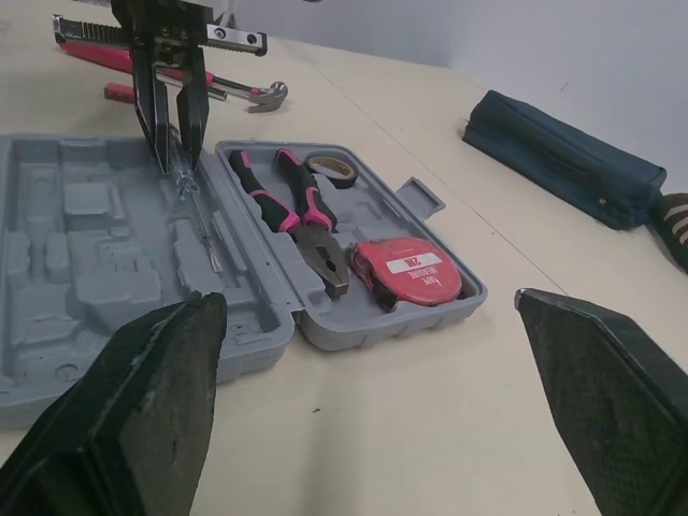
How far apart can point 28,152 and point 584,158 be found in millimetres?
508

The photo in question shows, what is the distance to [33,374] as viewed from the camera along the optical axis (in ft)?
0.524

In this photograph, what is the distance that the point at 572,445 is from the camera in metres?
0.077

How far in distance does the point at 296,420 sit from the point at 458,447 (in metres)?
0.076

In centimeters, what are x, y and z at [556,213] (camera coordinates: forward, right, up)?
(44.7, 22.7, 4.8)

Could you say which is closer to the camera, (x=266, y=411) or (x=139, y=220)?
(x=266, y=411)

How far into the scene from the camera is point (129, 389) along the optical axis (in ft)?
0.189

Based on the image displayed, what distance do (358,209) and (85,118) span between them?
0.232m

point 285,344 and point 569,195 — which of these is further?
point 569,195

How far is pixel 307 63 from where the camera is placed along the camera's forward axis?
644 mm

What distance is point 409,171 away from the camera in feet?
1.403

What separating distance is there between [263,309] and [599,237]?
1.245 ft

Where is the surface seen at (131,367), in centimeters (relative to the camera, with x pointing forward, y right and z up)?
(6.2, -3.1, -1.6)

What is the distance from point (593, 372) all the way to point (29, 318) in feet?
0.675

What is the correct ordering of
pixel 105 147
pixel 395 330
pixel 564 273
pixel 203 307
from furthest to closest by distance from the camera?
pixel 564 273
pixel 105 147
pixel 395 330
pixel 203 307

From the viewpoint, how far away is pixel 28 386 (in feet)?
0.479

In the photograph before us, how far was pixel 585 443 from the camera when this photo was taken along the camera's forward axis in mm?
73

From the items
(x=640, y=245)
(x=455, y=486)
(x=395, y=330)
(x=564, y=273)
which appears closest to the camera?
(x=455, y=486)

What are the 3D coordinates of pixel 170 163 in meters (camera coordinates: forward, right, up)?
(0.264, -0.110, 0.059)

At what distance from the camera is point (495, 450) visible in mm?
196

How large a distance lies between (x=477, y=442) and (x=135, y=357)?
17.9cm

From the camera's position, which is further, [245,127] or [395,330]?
[245,127]

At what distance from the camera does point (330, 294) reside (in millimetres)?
235
